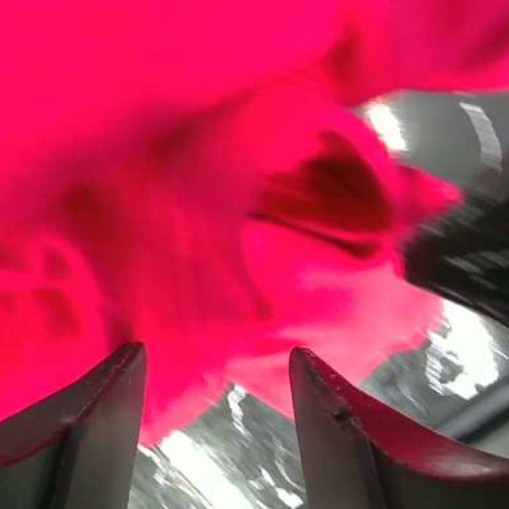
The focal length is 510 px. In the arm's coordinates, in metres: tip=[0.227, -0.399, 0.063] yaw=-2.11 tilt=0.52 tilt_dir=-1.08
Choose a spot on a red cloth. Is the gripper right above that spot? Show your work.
Red cloth: pixel (61, 168)
Where the gripper would land: (212, 351)
Error right in the picture ~ -0.038 m
Error up in the picture ~ 0.059 m
Picture right, in the arm's axes = (cos(yaw), sin(yaw)) = (cos(-2.11), sin(-2.11)) = (-0.513, -0.858)
Picture up, in the arm's axes = (-sin(yaw), cos(yaw)) = (0.858, -0.513)
Move = error right * picture right + error up * picture up = -0.038 * (-0.513, -0.858) + 0.059 * (0.858, -0.513) = (0.070, 0.002) m
New position = tip + move = (0.227, -0.399) + (0.070, 0.002) = (0.297, -0.397) m
Length of the move = sqrt(0.070**2 + 0.002**2) = 0.070 m
Lined up (within 0.02 m)? 0.070 >= 0.02, so no
